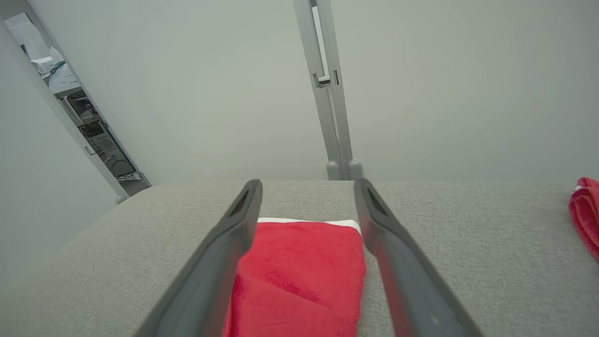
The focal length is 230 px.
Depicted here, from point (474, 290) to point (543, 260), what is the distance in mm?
78

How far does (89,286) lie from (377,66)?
0.67 m

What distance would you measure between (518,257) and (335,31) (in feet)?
1.71

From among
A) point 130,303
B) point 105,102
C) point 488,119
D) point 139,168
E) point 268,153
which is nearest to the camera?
point 130,303

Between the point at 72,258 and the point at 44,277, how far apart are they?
50mm

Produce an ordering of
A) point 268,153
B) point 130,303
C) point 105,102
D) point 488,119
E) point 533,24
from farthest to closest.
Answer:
1. point 105,102
2. point 268,153
3. point 488,119
4. point 533,24
5. point 130,303

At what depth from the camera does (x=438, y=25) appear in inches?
17.74

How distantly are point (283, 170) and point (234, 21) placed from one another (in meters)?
0.46

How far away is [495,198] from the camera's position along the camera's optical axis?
29.3 cm

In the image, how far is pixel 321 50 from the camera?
0.56 m

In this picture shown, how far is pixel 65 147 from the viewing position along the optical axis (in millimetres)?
757

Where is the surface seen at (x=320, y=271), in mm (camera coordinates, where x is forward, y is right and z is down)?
(214, 20, 96)

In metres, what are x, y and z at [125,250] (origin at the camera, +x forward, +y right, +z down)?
(0.376, -0.288, 0.138)

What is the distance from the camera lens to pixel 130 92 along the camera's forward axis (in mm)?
859

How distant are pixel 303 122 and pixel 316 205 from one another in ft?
1.24

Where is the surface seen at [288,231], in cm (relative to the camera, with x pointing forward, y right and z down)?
(25.6, -1.2, 7.1)

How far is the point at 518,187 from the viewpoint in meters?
0.30

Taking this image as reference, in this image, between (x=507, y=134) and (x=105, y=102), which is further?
(x=105, y=102)

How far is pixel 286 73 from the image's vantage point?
24.31 inches

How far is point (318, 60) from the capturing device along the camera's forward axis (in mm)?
575

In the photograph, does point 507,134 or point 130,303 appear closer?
point 130,303

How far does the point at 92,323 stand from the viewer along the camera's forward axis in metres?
0.27
